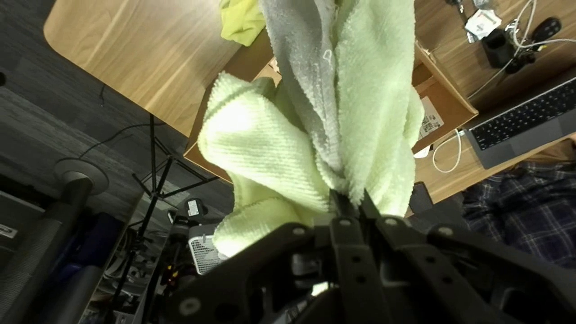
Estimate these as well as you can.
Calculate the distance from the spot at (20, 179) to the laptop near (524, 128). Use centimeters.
268 cm
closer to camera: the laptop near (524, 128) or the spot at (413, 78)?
the spot at (413, 78)
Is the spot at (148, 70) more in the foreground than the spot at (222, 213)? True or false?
true
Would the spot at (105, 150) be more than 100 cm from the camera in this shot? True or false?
true
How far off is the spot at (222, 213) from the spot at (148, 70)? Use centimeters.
170 cm
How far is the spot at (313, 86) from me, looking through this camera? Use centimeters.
16 cm
